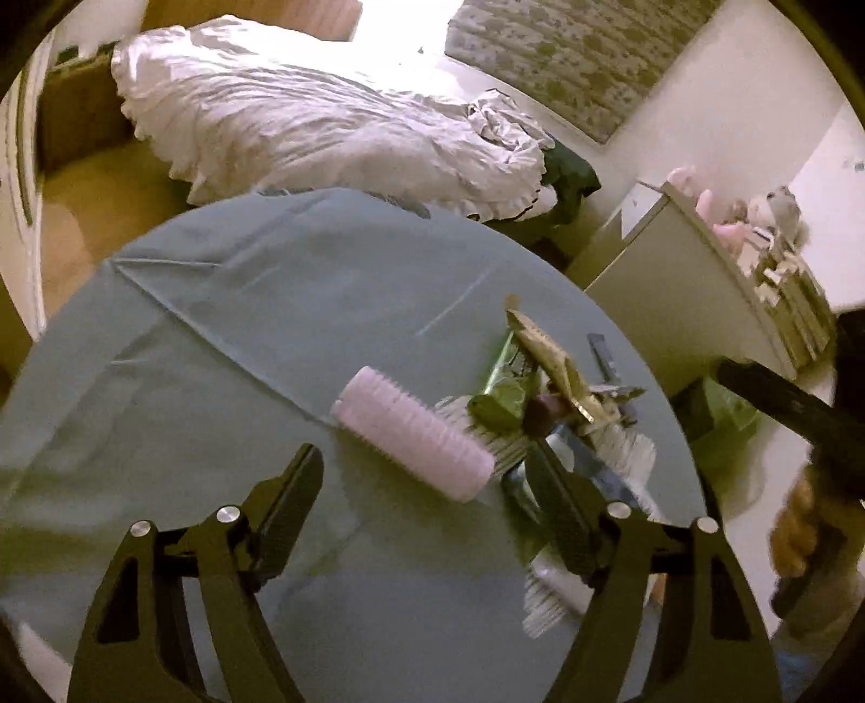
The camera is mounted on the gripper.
**Question:** Tell me the width of the green wrapper in the real world.
**Answer:** Approx. 2.7 centimetres.

**Question:** How far does the green wrapper at (500, 406) sit from the white duvet at (244, 106)?
**Answer:** Approx. 83.7 centimetres.

**Question:** Is it the white duvet or the green wrapper that's closer to the camera?
**Answer:** The green wrapper.

